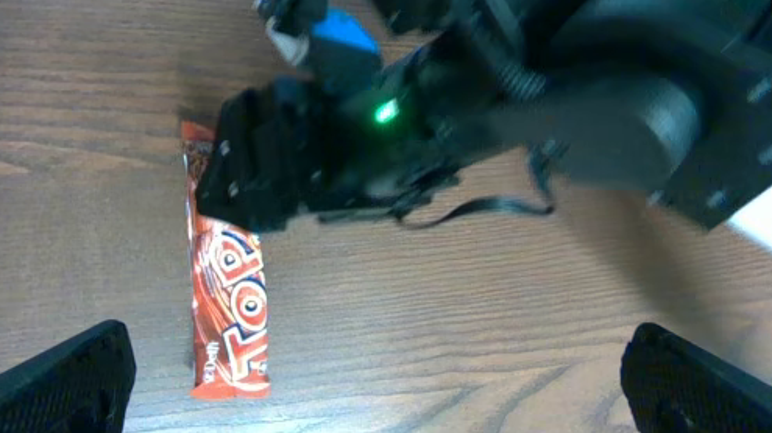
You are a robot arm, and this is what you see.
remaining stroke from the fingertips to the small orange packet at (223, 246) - 19.8 cm
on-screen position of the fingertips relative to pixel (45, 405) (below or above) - above
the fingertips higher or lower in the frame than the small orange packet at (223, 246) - lower
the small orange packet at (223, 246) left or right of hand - left
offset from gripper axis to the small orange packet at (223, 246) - 9.7 cm left, then 11.3 cm down
